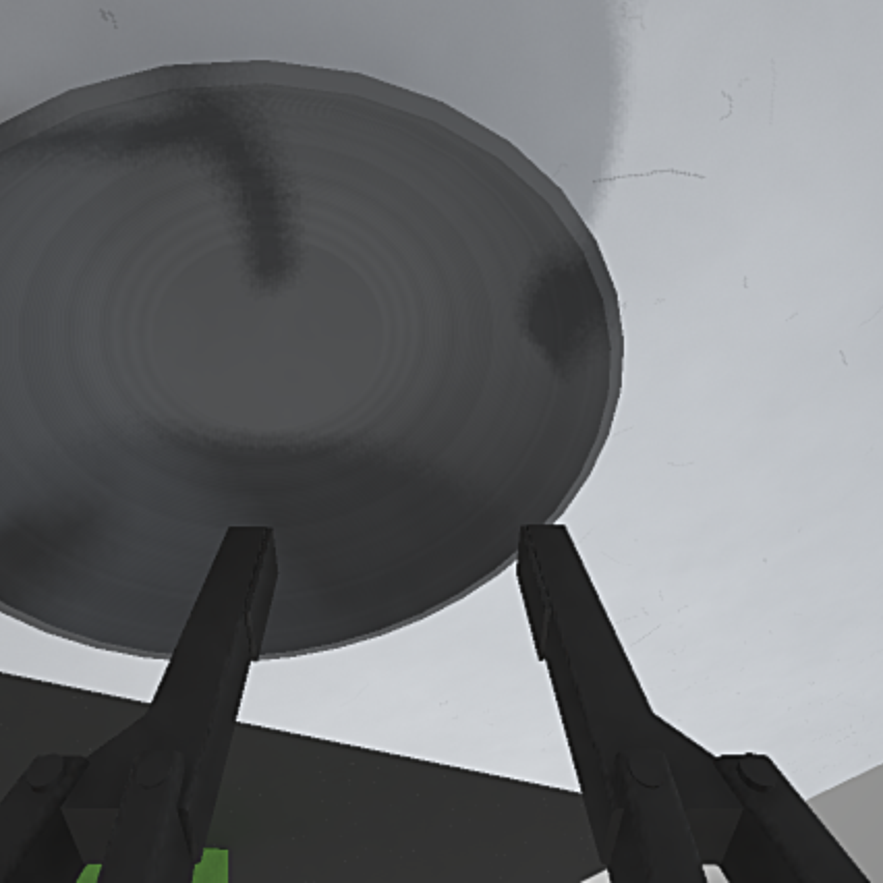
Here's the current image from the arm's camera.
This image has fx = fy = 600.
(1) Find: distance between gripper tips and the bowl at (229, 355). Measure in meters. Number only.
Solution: 0.071
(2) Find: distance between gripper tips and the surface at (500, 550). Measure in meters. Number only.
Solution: 0.045
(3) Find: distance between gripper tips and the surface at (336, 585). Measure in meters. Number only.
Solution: 0.056
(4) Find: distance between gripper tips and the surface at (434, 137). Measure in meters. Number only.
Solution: 0.087
